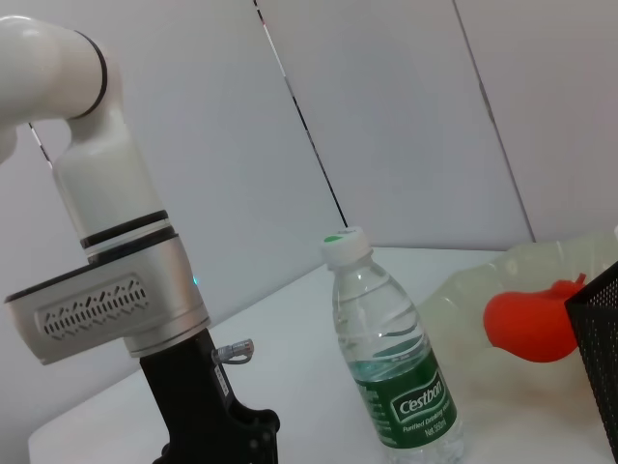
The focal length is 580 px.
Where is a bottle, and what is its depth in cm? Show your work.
Position in the image: (391, 378)
Opposite edges: (348, 368), (427, 335)
Span in the image = √((427 - 348)² + (368 - 335)²) = 86 px
Physical span ≈ 5.8 cm
Distance = focal length × physical span / span in the image = 580 × 5.8 / 86 = 39.1 cm
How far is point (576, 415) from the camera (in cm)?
40.7
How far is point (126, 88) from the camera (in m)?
0.883
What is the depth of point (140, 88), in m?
0.894
